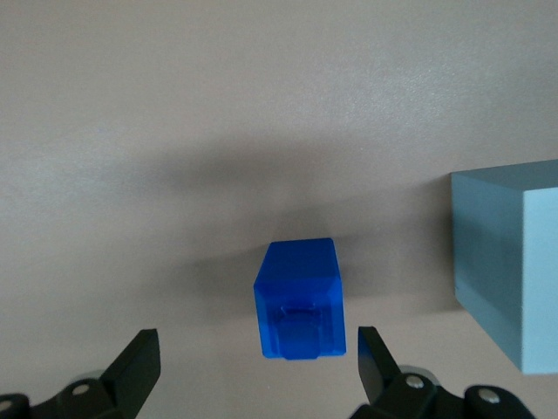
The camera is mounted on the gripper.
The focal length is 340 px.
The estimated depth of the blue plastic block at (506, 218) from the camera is 161 mm.
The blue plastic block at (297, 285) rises 82 mm from the work surface.
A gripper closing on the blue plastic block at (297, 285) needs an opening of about 43 mm.
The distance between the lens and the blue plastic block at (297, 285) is 169 mm.
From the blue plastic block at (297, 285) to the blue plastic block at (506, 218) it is 107 mm.
